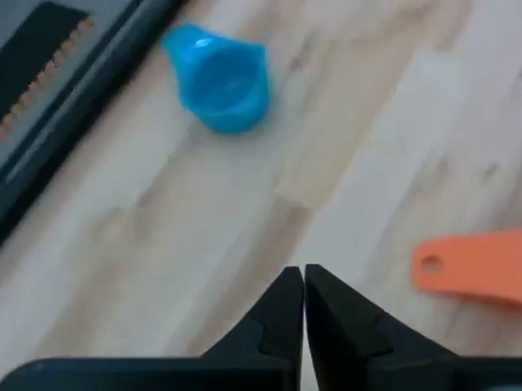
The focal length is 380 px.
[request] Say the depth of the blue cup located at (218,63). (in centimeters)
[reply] Around 28.8 cm.
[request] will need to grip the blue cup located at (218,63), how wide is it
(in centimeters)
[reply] Around 6.8 cm.
